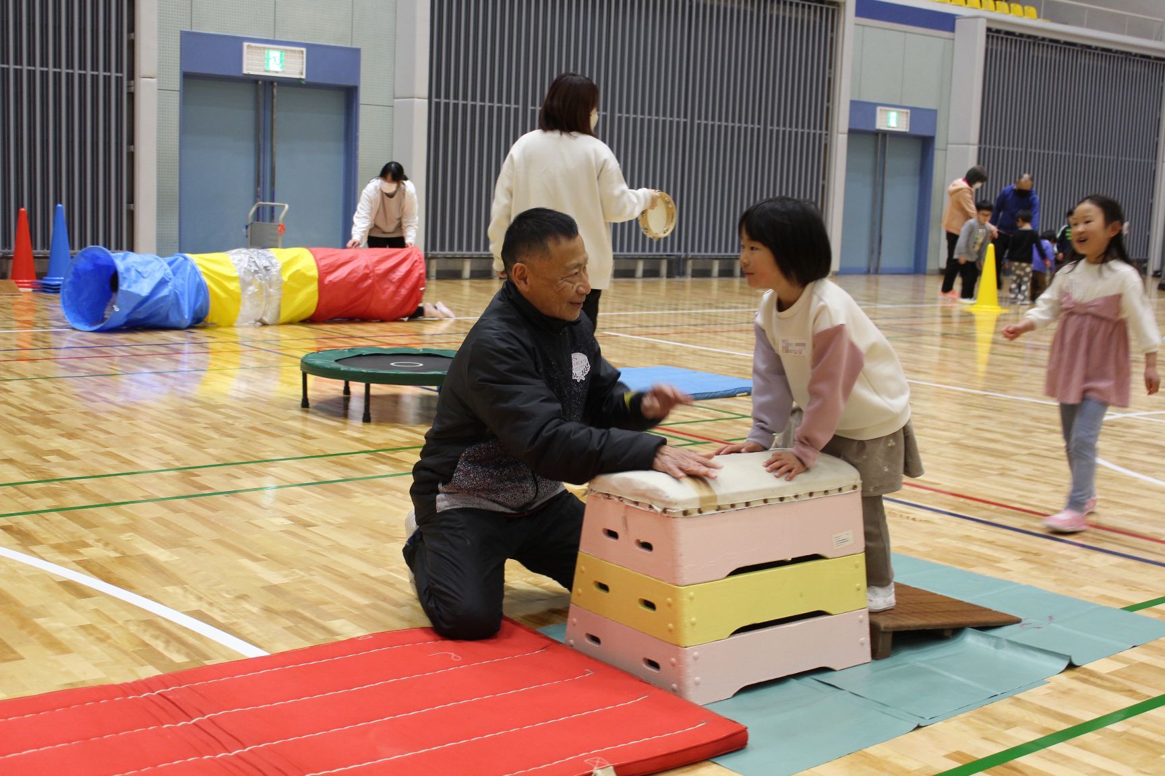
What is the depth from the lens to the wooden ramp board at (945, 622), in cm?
320.5
